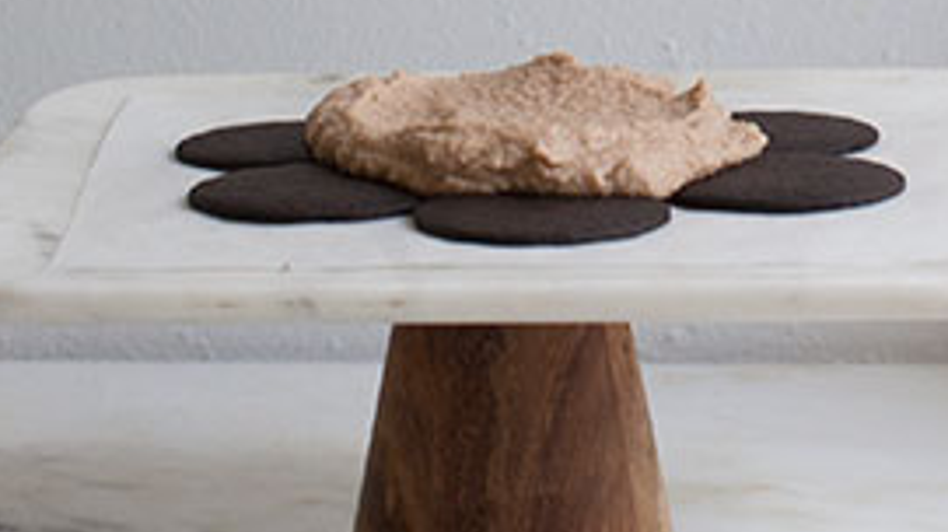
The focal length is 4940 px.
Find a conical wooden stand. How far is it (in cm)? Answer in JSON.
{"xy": [512, 512], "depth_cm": 116.1}
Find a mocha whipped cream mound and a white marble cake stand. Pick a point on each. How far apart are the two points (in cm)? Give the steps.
Mocha whipped cream mound: pixel (529, 131), depth ~ 115.9 cm
White marble cake stand: pixel (508, 334), depth ~ 115.8 cm
Offset in the image plane ~ 4.8 cm
Depth offset = 115.9 - 115.8 = 0.1 cm
Straight-line distance = sqrt(offset in the image plane**2 + depth offset**2) = sqrt(4.8**2 + 0.1**2) = 4.8 cm
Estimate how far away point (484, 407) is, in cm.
115.6
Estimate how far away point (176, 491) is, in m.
1.31
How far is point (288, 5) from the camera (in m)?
1.43
